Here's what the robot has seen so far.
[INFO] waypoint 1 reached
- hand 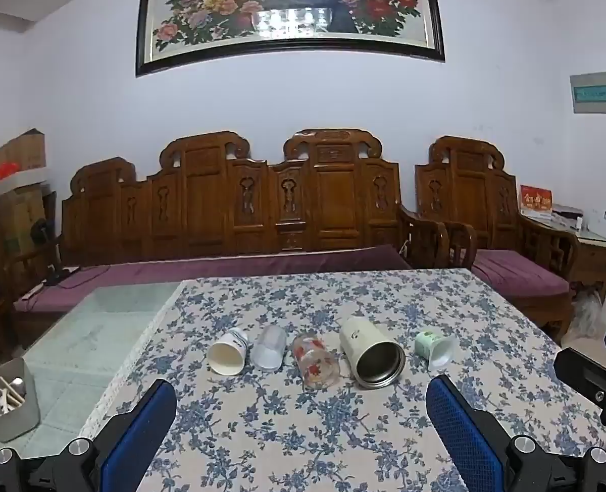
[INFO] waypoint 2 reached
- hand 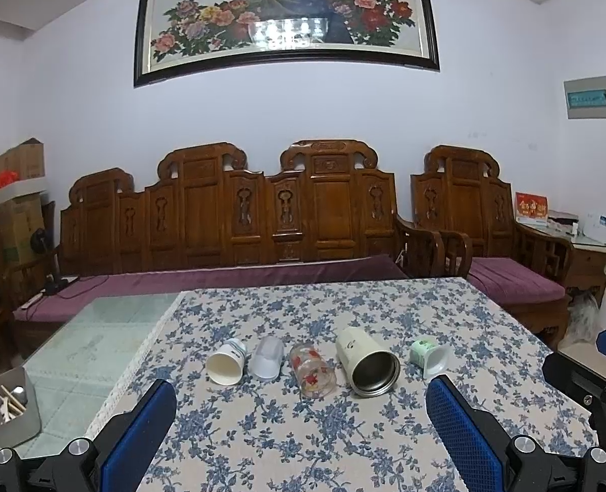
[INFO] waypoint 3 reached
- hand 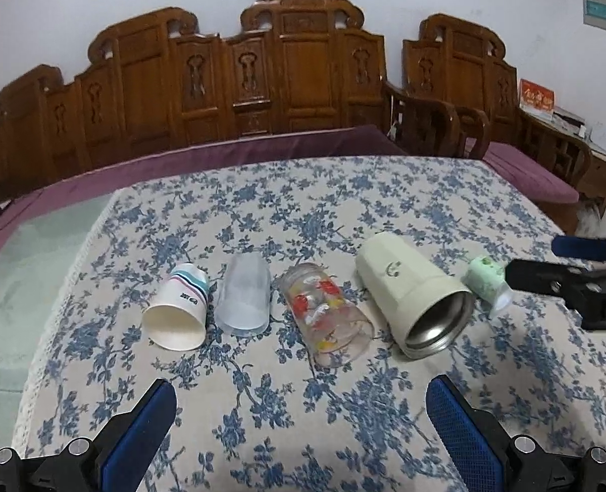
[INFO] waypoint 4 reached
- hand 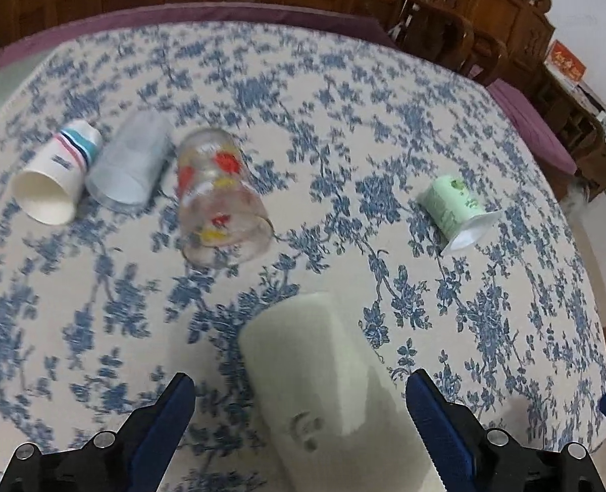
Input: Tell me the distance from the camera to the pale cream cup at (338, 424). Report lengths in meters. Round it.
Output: 0.13
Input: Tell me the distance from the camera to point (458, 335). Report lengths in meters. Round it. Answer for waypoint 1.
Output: 0.62
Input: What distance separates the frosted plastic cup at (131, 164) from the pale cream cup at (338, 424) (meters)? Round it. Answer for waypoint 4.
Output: 0.24
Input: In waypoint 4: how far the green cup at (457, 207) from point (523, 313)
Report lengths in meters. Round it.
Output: 0.16
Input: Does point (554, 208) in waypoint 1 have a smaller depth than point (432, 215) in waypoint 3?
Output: no
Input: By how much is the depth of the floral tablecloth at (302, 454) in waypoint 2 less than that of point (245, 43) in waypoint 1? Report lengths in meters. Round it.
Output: 1.11
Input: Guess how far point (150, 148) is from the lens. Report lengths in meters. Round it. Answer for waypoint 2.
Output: 1.63
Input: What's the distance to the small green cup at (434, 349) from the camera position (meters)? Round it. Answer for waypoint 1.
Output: 0.51
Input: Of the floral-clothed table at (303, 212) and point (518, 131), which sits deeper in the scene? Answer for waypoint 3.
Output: point (518, 131)
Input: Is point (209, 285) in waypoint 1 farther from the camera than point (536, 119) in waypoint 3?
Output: no
